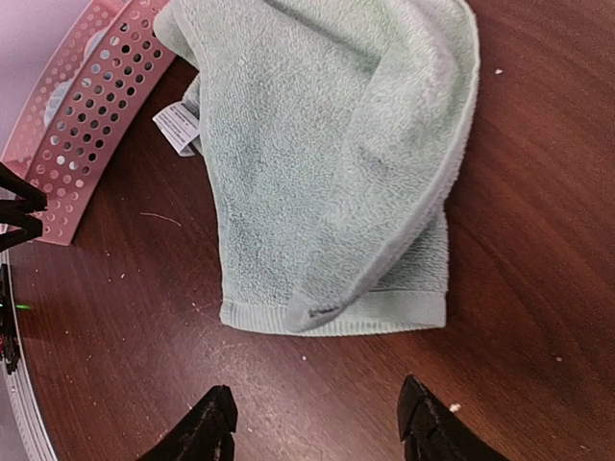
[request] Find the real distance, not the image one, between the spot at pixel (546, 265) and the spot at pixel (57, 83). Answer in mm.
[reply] about 544 mm
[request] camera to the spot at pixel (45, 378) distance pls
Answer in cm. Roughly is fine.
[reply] about 27 cm
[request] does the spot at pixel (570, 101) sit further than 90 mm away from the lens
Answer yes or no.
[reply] yes
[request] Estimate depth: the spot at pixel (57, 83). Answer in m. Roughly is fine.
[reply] about 0.32 m
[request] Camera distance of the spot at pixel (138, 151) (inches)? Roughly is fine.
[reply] about 11 in
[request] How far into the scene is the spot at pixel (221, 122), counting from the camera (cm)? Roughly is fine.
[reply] about 17 cm
